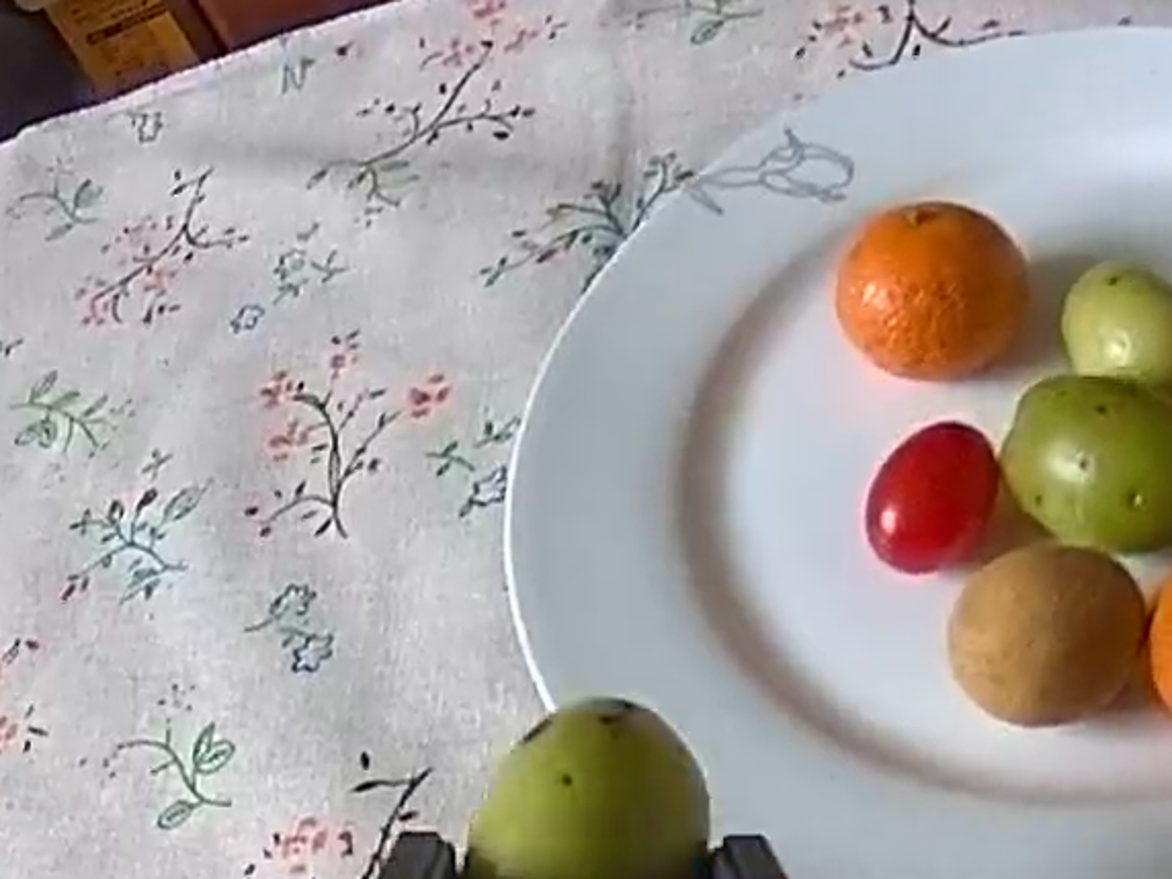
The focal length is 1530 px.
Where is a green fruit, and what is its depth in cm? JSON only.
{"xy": [587, 841], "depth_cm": 13.8}
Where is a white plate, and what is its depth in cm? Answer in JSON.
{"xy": [699, 443], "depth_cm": 27.7}
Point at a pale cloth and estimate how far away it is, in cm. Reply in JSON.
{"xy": [107, 609], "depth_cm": 32.6}
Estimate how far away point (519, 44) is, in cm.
38.8
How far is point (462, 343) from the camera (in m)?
0.33
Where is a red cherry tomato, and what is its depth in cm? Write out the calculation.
Position in the image: (927, 509)
Opposite edges: (896, 568), (967, 425)
Apparent size = sqrt((967 - 896)^2 + (568 - 425)^2) = 160 px
Real size ≈ 2.6 cm
Depth = focal length * real size / apparent size = 1530 * 2.6 / 160 = 24.9 cm
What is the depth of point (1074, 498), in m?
0.23
